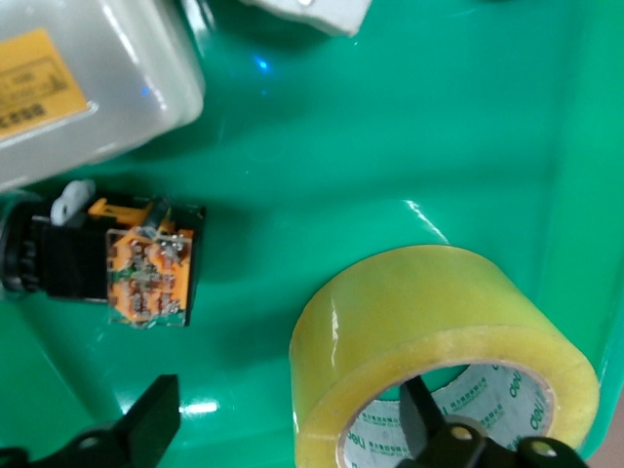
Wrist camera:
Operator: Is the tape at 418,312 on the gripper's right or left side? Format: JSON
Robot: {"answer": "right"}
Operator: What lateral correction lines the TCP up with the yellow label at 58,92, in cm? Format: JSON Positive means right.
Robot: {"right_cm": -3.8}
